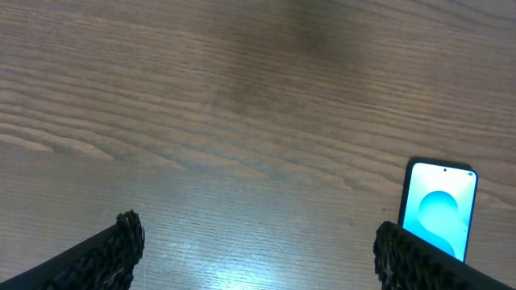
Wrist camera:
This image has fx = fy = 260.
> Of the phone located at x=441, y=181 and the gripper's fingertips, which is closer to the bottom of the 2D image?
the gripper's fingertips
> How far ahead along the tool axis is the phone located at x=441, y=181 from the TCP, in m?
roughly 0.160 meters
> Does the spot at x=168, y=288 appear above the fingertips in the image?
no
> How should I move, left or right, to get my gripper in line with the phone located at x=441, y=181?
right
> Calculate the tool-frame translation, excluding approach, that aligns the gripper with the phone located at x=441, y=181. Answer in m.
right by 0.193 meters, down by 0.083 meters
